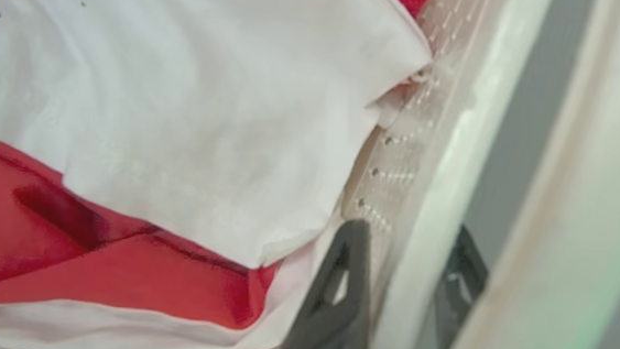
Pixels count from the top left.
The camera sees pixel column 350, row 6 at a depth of 20.5 centimeters.
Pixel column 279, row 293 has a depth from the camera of 19.7 centimeters.
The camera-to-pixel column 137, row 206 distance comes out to 19.6 centimeters.
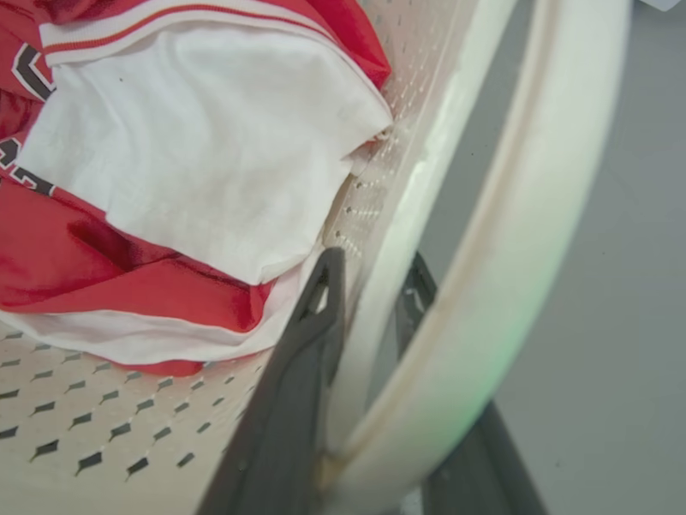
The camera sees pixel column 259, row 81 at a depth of 19.5 centimeters.
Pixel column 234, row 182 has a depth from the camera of 19.3 centimeters.
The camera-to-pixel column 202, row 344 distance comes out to 19.3 centimeters.
